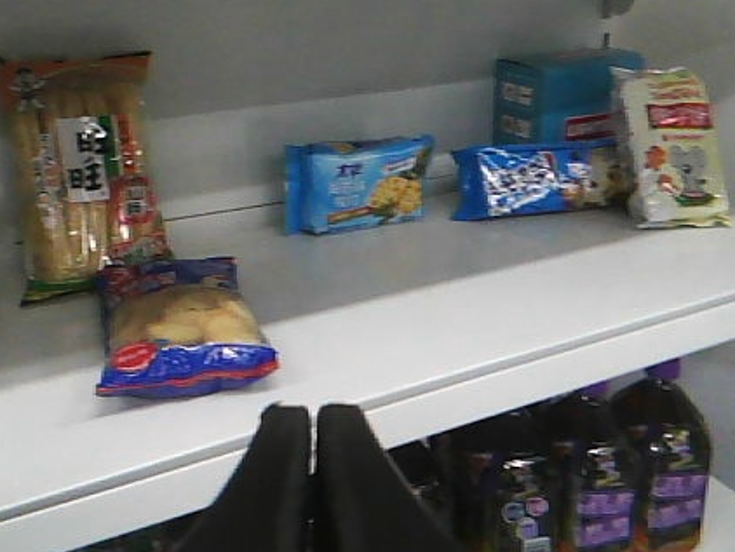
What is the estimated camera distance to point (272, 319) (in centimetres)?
68.1

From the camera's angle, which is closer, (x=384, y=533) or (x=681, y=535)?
(x=384, y=533)

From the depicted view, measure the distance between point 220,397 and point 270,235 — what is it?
311mm

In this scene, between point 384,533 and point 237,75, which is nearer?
point 384,533

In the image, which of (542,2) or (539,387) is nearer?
(539,387)

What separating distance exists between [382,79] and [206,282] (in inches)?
15.08

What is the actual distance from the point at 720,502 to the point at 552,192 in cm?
41.9

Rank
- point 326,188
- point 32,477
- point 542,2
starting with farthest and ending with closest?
point 542,2
point 326,188
point 32,477

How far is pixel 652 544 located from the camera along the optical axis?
0.898m

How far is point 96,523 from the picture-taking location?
0.478 meters

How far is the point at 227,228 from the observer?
871 millimetres

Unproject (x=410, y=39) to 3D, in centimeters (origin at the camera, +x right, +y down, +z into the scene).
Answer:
(4.7, -25.8, 93.0)

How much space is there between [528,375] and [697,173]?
0.377 m

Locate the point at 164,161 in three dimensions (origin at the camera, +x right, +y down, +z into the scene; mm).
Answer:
(-198, -112, 824)

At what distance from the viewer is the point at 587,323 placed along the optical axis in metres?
0.673

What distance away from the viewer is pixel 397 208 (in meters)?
0.879

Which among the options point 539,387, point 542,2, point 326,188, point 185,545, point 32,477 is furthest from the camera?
point 542,2

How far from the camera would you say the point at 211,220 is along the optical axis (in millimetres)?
870

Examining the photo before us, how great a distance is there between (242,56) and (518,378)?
425 mm

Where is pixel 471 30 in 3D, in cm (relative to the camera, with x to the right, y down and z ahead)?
(11.7, -27.7, 97.0)

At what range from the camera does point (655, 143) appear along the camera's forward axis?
2.862 ft

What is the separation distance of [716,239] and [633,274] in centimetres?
13.5

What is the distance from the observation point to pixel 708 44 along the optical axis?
97.9cm
